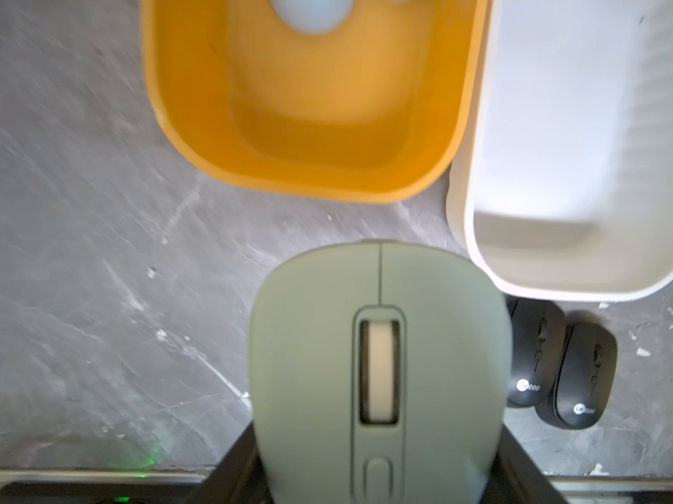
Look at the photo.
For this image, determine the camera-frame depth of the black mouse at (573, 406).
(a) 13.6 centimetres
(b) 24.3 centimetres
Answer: b
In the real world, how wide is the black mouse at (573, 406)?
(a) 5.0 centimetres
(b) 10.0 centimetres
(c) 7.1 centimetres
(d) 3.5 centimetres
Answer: a
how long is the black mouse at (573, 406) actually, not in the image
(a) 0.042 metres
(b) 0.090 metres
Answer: b
